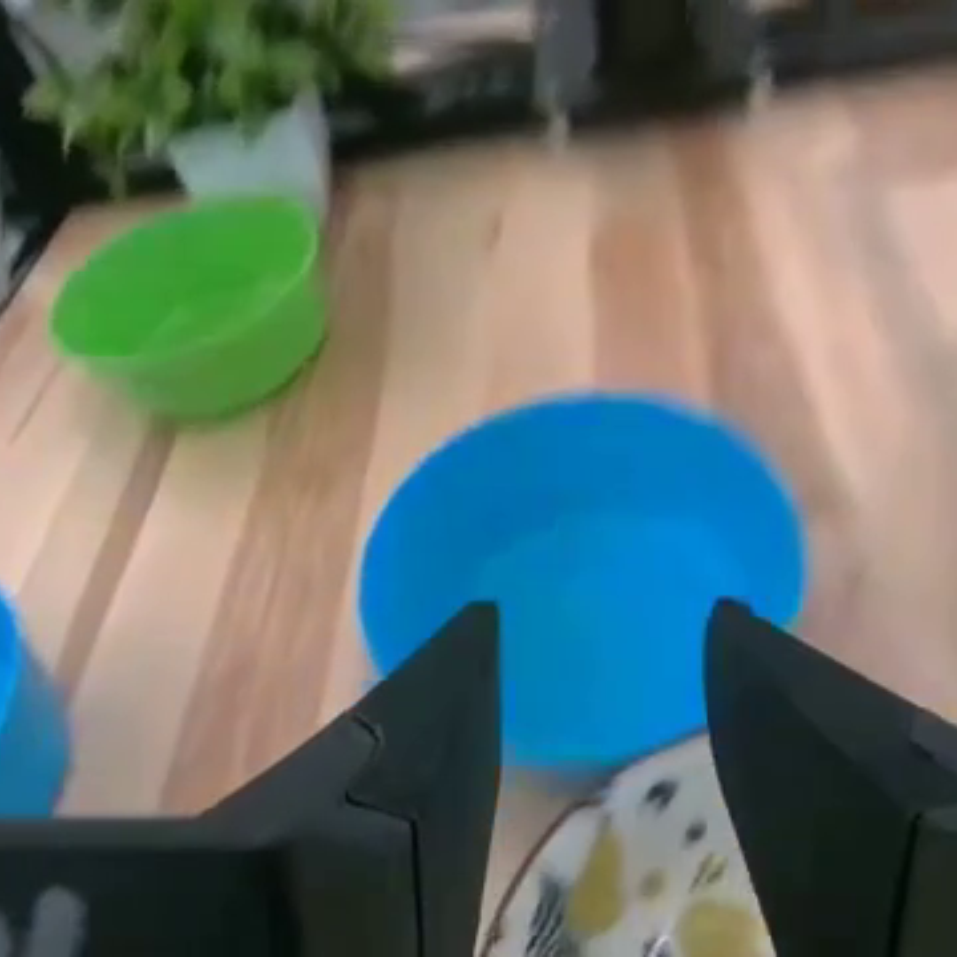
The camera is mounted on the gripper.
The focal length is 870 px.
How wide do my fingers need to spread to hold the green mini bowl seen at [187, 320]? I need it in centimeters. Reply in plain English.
It's about 11.3 centimetres across.
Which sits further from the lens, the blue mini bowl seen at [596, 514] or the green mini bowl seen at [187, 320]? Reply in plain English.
The farther one is the green mini bowl.
